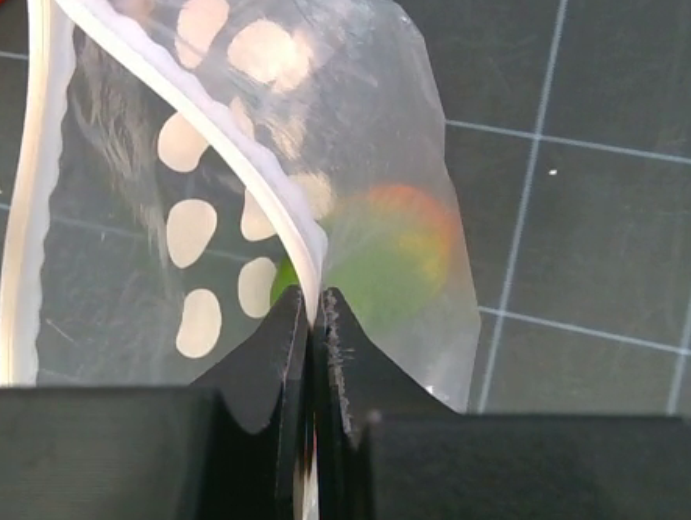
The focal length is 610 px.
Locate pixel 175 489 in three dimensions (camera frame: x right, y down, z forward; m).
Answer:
(-0.009, 0.012, 0.031)

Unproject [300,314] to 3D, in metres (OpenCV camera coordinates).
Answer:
(-0.009, 0.011, 0.120)

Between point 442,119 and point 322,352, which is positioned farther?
point 442,119

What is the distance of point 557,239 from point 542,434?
1.166ft

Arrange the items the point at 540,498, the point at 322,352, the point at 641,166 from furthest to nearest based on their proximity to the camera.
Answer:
the point at 641,166
the point at 322,352
the point at 540,498

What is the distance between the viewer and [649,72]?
1.170 ft

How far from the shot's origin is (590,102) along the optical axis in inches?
14.27

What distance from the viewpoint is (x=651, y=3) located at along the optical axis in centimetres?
35.5

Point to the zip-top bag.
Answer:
[212, 147]

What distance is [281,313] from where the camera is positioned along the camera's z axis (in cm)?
11.9

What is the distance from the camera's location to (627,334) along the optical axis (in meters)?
0.366

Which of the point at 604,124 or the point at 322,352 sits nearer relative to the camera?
the point at 322,352

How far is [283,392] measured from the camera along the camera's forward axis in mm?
82

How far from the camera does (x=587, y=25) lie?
36.1 cm

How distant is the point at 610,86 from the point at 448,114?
96mm

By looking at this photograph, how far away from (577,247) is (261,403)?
0.328 m

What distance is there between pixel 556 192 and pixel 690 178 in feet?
0.245

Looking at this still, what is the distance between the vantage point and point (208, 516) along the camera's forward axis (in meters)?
0.037
